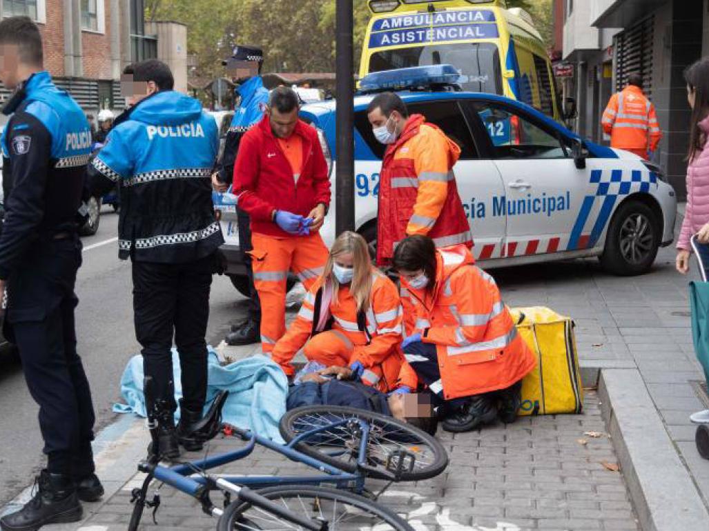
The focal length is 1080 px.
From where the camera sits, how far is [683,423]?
207 inches

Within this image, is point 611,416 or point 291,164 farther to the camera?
point 291,164

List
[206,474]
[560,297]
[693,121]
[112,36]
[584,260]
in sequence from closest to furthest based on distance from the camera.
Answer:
1. [206,474]
2. [693,121]
3. [560,297]
4. [584,260]
5. [112,36]

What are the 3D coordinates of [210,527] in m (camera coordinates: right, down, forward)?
(-0.59, 1.07, 4.42)

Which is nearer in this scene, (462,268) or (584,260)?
(462,268)

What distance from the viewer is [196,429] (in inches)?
180

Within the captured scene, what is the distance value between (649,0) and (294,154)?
45.3 feet

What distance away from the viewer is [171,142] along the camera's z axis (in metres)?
5.03

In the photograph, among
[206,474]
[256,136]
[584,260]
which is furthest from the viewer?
[584,260]

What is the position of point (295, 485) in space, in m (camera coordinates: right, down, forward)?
(-0.22, 0.83, 4.06)

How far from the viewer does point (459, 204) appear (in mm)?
6989

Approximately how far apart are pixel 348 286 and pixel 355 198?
2499 millimetres

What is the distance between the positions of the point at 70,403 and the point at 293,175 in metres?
2.67

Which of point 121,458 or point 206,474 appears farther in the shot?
point 121,458

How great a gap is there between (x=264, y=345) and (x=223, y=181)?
1.36m

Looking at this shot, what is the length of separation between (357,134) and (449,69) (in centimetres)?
161

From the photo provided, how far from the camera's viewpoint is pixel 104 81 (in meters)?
38.3

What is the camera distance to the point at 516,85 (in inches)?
519

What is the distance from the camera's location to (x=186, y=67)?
5281cm

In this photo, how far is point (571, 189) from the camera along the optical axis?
956 centimetres

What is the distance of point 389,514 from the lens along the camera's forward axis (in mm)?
3871

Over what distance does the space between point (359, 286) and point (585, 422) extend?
4.74 ft

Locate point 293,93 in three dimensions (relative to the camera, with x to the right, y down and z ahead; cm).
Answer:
(-37, -104, 656)
